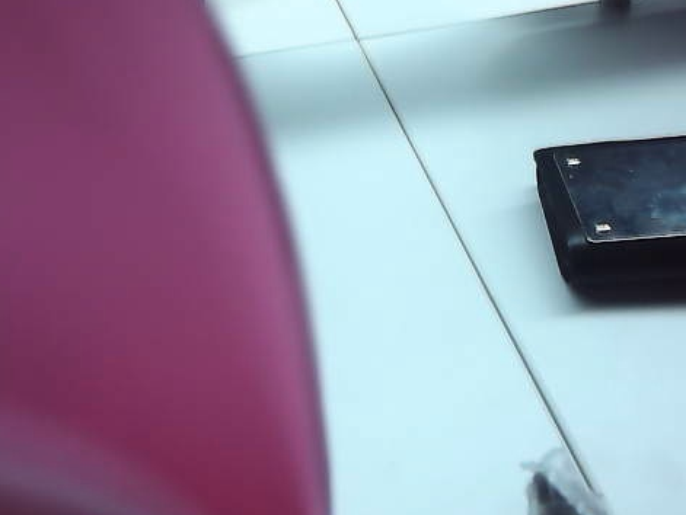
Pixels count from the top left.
Seen from the camera, the spot at (335, 98) lies at a depth of 17.1 in.
The depth of the spot at (606, 422) is 9.4 in.
From the viewpoint of this photo, the spot at (507, 445) is 9.3 in away.
Out of the spot at (554, 454) and the spot at (377, 124), the one further from the camera is the spot at (377, 124).
Measured from the camera, the closer of the spot at (625, 176) and the spot at (395, 175) is the spot at (625, 176).
distance from the spot at (606, 422) to the spot at (507, 445) is roughly 1.5 in
